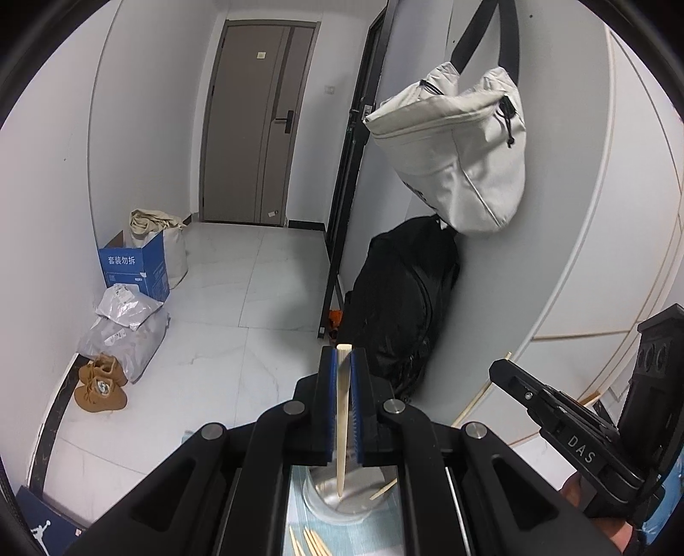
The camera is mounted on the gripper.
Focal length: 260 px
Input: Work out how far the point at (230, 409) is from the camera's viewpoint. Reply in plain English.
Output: Approximately 32.1 inches.
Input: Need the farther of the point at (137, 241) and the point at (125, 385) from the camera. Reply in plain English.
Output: The point at (137, 241) is further away.
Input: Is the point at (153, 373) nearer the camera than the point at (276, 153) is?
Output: Yes
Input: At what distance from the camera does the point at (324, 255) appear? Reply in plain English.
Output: Depth: 78.2 inches.
